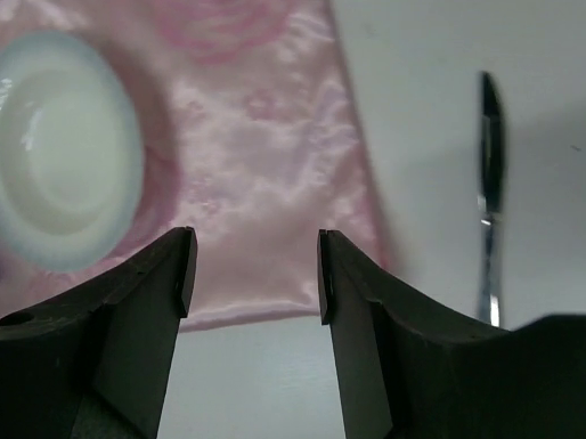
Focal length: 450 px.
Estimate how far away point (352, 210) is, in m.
0.311
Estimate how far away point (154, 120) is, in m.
0.380
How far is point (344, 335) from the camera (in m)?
0.108
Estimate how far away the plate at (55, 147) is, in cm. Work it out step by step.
True size ≈ 20.5 cm
Opposite edges: (29, 35), (81, 268)
Size in the image = √((81 − 29)² + (268 − 35)²) = 239 px
Distance from the camera = focal length × true size ÷ size in the image = 450 × 20.5 ÷ 239 = 38.6 cm
